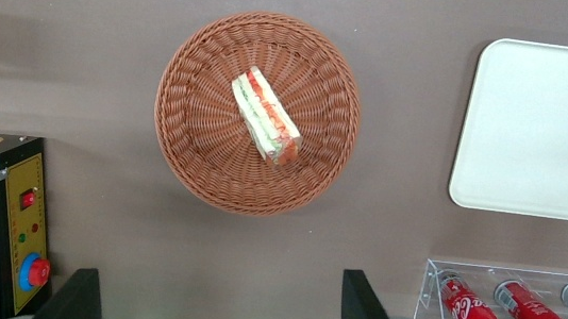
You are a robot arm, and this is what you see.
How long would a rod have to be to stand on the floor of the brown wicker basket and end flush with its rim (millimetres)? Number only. 47
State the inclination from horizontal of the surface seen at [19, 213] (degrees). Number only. 90
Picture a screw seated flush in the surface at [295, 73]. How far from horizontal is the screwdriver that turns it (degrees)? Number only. 89
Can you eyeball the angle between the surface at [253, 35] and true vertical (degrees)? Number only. 39
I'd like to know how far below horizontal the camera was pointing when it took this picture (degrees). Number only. 75
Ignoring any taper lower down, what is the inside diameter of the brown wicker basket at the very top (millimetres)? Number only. 276
